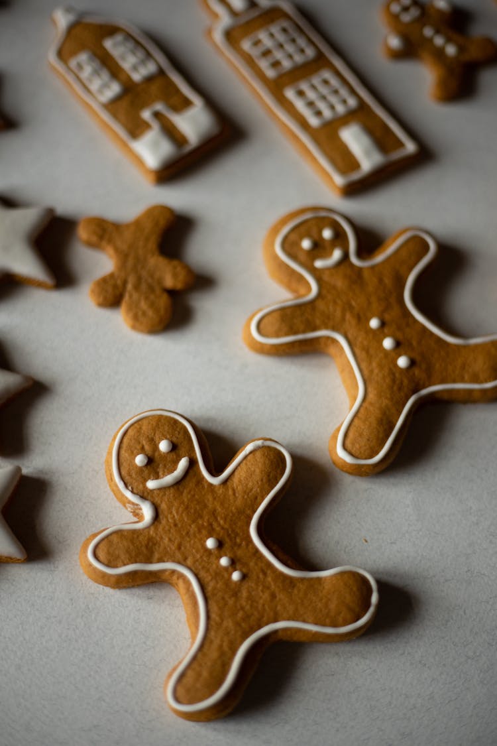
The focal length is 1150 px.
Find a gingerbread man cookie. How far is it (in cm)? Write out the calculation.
Location: (216, 557)
Opposite edges: (124, 425), (274, 640)
Size in pixels = √((274 - 124)² + (640 - 425)²) = 262 px
Real size ≈ 8.3 cm
Distance = focal length · real size / size in pixels = 1150 · 8.3 / 262 = 36.4 cm
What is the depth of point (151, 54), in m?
0.445
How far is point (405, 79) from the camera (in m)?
0.455
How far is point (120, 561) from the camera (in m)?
0.364
